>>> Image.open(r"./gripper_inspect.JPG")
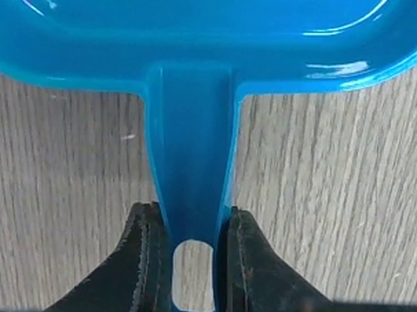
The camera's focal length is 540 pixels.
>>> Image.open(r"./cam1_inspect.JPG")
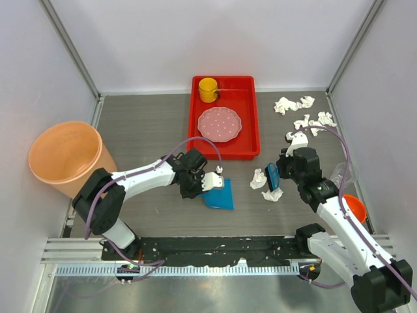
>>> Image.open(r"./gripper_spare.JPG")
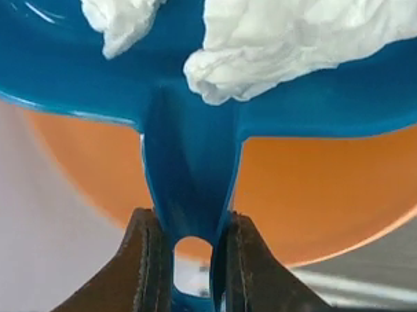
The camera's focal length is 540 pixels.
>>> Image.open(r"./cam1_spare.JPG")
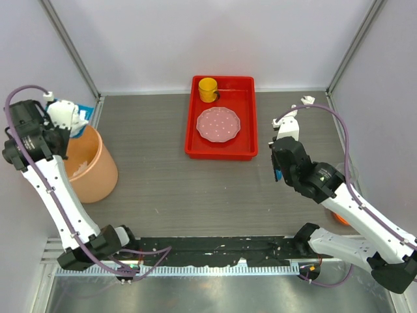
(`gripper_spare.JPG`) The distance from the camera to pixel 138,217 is 13.0 centimeters.
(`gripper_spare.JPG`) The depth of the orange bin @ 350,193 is 24.2 centimeters.
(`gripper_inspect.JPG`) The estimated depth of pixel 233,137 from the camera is 12.2 centimeters.
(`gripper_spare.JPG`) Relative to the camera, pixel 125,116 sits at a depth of 10.8 centimeters.
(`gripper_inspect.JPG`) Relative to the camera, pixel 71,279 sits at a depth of 18.4 centimeters.
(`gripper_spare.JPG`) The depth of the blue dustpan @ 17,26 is 11.6 centimeters.
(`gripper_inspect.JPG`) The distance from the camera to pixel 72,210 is 17.0 centimeters.
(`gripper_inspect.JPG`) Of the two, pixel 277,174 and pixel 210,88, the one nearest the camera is pixel 210,88.
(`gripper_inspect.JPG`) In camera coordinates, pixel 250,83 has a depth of 11.6 centimeters.
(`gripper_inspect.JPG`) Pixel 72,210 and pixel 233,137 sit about 7.1 centimeters from each other.
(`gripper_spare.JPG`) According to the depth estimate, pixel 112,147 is 31.1 centimeters from the camera.
